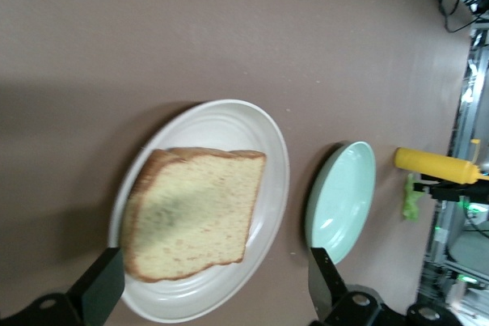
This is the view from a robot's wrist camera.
Are the gripper fingertips closer than 7cm to the slice seen at x=195, y=212?
A: Yes
B: No
B
